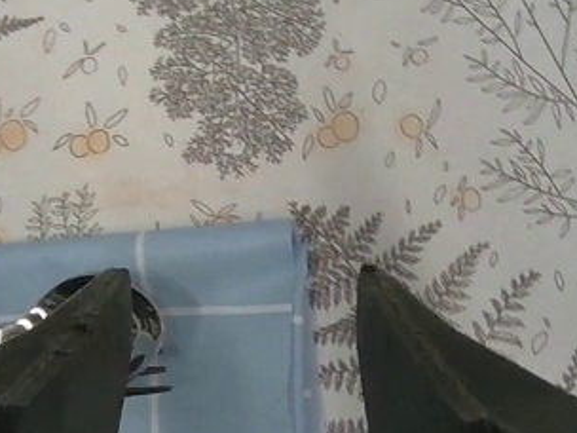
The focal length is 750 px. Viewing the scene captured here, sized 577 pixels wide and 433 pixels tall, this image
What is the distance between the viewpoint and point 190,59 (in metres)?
0.287

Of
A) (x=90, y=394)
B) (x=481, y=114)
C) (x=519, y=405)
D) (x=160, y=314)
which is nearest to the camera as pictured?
(x=519, y=405)

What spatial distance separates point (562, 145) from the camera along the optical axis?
0.267 metres

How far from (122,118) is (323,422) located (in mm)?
136

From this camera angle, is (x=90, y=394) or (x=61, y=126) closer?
(x=90, y=394)

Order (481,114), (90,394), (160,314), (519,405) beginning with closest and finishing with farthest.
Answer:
1. (519,405)
2. (90,394)
3. (160,314)
4. (481,114)

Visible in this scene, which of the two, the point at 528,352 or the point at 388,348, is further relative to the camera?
the point at 528,352

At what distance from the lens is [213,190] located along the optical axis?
280 millimetres

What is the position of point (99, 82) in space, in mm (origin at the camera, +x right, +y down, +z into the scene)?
(-75, -53, 290)

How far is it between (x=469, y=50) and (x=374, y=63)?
0.114ft

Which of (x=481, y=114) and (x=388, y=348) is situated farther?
(x=481, y=114)

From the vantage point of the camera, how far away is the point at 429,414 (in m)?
0.088

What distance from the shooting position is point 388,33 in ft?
0.914

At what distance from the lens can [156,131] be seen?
285mm

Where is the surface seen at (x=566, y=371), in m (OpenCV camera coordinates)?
(0.094, 0.052, 0.258)

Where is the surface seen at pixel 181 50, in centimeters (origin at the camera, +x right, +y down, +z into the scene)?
(-4.2, -6.5, 28.8)

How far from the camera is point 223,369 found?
263 millimetres

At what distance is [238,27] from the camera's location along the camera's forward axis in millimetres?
286

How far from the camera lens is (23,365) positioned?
93 millimetres

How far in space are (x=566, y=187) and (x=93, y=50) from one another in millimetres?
185

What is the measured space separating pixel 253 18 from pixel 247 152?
5.3 cm

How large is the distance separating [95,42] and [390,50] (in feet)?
0.380

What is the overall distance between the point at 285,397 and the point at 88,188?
10.9 centimetres
